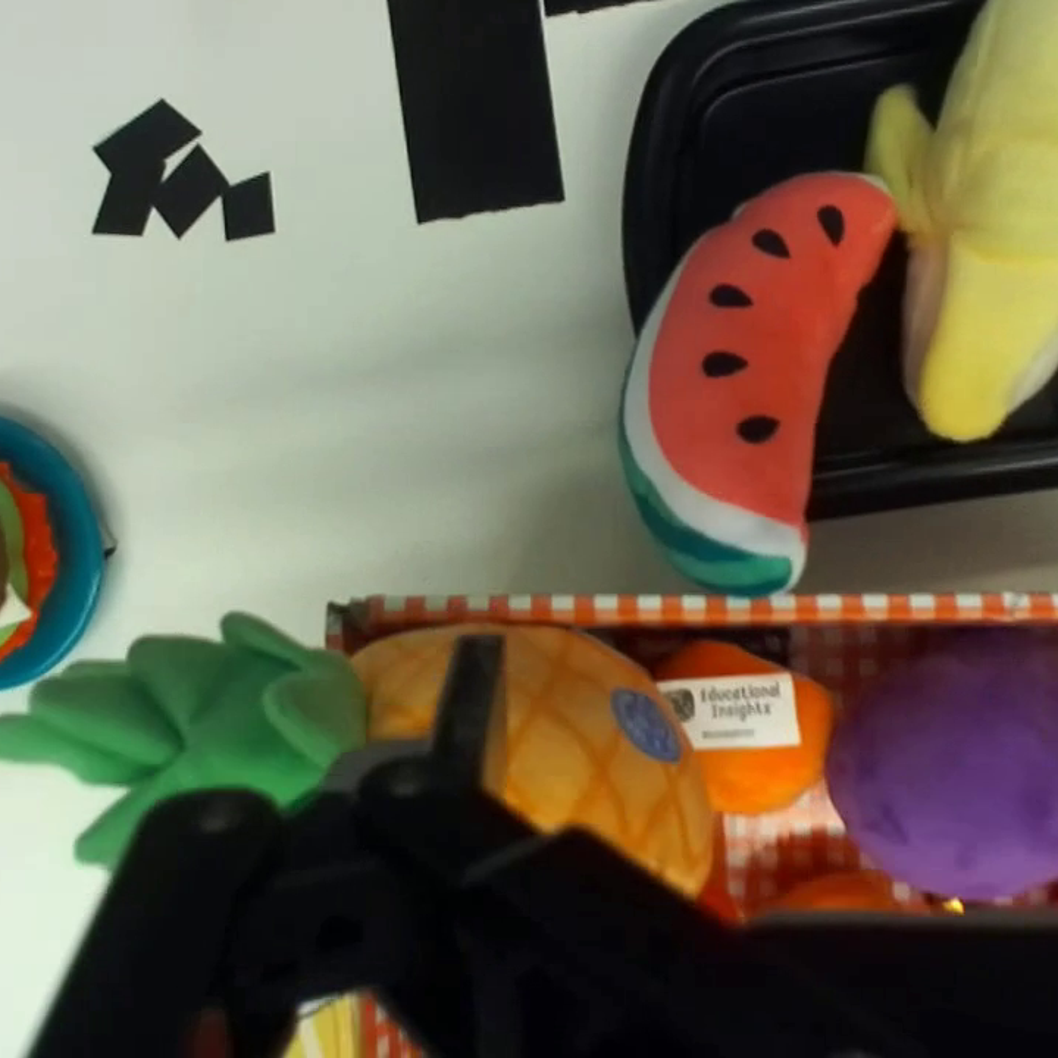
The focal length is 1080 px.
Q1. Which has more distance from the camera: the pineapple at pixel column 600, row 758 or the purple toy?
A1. purple toy

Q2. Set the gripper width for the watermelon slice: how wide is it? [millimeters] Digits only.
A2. 48

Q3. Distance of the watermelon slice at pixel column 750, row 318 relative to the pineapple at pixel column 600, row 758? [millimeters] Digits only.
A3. 115

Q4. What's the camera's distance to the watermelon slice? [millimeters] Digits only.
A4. 269

